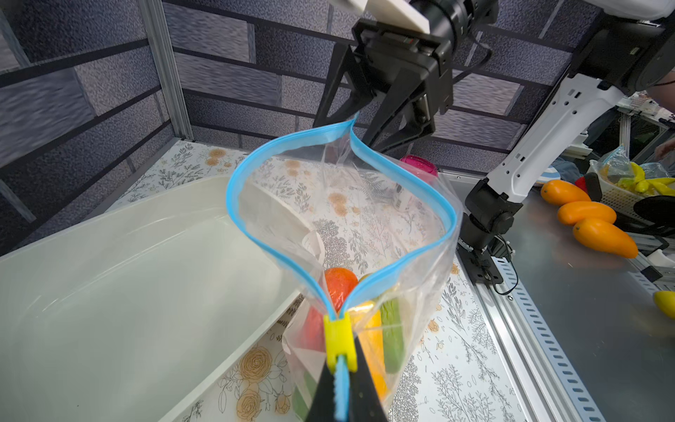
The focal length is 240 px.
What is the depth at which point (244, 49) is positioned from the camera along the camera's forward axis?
583 millimetres

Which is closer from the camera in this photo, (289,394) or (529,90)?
(289,394)

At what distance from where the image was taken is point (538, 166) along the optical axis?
39.6 centimetres

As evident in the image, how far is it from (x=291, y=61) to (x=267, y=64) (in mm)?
63

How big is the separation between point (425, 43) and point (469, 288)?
1.394 ft

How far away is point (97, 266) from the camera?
1.112 feet

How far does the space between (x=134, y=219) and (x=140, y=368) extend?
20.0cm

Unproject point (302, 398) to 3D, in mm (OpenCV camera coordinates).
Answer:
(-46, 210, 281)

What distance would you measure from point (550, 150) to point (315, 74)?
0.525 meters

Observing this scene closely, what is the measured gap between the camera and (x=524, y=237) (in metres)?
0.608

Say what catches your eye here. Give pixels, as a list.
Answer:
- blue zipper (233, 208)

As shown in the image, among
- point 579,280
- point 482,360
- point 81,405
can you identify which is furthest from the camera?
point 579,280

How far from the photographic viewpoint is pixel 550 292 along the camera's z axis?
49.3cm

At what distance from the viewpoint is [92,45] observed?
0.426 meters

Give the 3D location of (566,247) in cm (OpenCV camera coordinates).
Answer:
(58.2, 9.2, 60.9)

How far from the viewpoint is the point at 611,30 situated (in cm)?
32.4

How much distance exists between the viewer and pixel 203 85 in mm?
636

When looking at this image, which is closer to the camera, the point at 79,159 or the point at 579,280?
the point at 79,159
